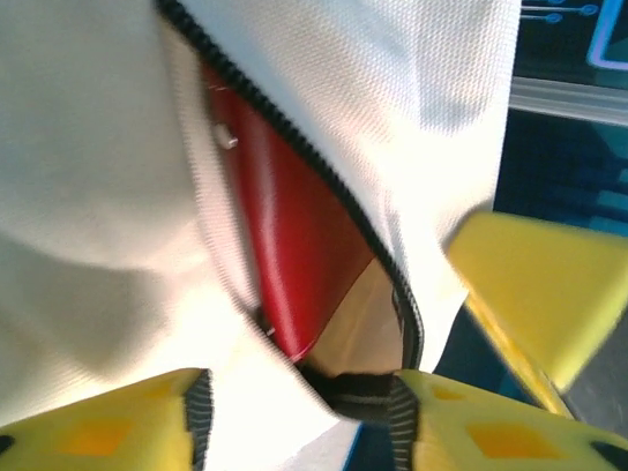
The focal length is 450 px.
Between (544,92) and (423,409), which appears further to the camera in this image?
(544,92)

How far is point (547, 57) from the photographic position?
2.252 ft

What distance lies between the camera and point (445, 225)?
11.5cm

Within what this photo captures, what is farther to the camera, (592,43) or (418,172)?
(592,43)

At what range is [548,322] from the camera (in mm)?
100

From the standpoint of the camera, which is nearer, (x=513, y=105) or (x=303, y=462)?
(x=303, y=462)

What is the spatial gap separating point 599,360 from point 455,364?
680mm

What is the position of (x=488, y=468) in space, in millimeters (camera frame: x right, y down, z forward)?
(23, 30, 59)

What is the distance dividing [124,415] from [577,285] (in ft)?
0.30

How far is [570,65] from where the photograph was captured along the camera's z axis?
2.250 ft

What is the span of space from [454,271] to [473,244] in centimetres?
1.1

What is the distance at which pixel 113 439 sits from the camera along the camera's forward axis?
65 millimetres

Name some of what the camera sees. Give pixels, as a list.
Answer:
- red book (288, 239)

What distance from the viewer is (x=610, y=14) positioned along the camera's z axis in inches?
22.62

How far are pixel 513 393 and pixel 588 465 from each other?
718 mm

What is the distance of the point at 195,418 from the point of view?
0.288ft

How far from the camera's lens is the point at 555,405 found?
10.7 cm

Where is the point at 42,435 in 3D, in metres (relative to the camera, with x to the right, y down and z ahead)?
(-0.040, 0.029, 0.064)
